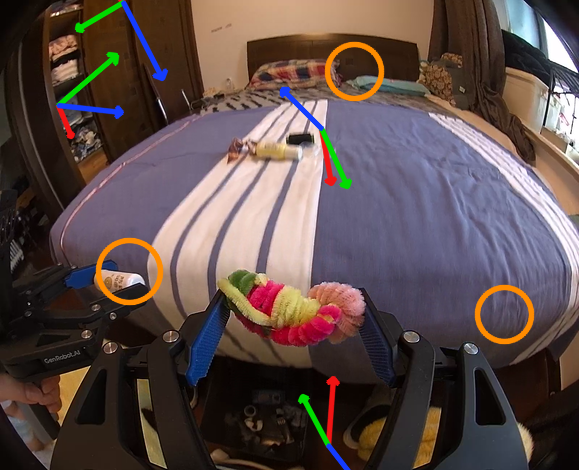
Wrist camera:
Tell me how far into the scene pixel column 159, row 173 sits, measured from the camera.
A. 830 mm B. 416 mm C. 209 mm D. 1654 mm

B

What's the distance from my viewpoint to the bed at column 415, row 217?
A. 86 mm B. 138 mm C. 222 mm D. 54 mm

C

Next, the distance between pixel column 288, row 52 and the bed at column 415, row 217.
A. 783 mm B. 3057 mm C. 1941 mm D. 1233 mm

C

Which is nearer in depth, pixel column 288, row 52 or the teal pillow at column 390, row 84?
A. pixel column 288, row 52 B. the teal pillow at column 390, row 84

B

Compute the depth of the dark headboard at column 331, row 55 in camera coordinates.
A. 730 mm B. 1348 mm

B

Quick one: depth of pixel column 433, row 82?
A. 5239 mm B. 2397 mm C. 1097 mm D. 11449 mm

C

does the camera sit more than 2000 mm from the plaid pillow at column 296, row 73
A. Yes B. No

B

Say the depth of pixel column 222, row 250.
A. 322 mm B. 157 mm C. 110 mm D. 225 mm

D

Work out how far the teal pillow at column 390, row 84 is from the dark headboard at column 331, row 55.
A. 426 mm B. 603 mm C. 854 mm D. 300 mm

B

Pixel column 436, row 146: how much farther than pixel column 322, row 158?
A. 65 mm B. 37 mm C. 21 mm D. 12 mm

A

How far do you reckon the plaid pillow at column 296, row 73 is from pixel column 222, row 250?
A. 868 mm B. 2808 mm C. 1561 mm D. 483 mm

C

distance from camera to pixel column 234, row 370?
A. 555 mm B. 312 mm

A

